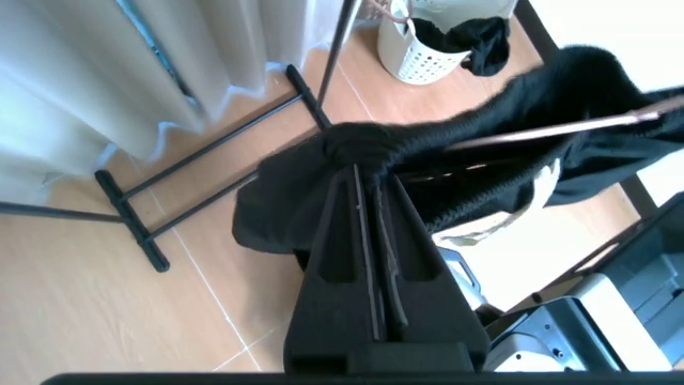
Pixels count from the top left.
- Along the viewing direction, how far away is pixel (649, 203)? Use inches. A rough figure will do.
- about 59 inches
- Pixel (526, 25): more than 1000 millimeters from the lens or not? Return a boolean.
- true
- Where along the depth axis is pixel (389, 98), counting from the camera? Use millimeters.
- about 1404 millimeters
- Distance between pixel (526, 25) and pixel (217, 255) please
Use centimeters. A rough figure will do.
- about 161 centimeters
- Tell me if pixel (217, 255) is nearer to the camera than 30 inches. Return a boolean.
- false
